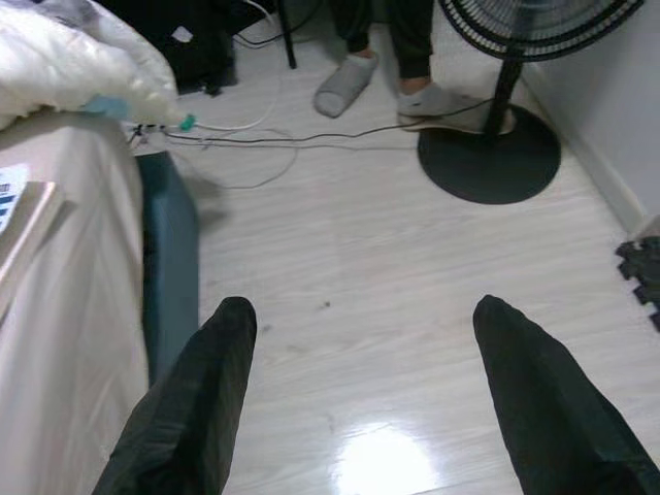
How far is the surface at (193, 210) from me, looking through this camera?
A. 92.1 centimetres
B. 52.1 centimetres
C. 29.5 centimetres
A
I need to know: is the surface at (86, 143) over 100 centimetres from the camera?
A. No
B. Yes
A
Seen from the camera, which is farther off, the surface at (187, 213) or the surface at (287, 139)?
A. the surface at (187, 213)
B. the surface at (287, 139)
B
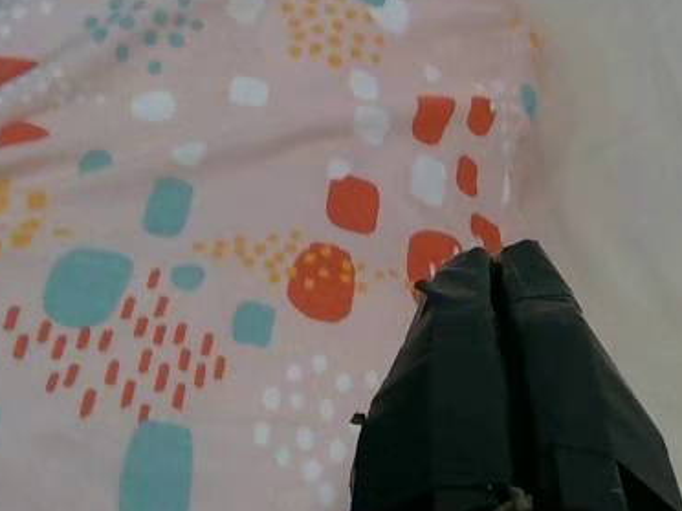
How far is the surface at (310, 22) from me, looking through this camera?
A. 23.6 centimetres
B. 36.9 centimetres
B
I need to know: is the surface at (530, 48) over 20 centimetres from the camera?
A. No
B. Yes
B
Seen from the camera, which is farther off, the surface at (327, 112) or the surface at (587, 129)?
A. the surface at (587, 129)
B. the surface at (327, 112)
A
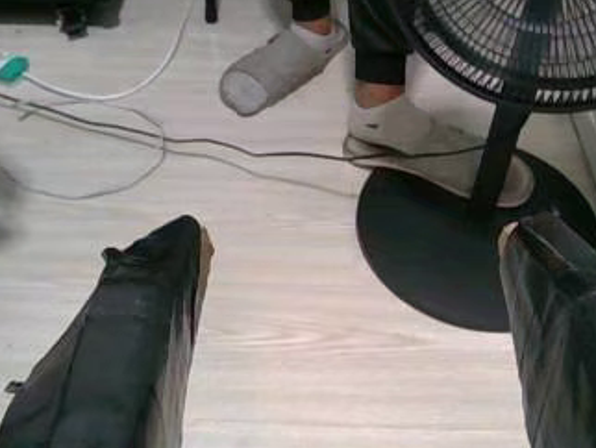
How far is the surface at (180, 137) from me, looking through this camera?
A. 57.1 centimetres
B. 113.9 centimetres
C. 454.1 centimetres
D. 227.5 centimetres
B
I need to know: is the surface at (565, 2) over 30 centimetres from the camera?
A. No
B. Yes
B
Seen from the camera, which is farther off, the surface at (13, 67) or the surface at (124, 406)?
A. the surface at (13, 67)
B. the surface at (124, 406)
A
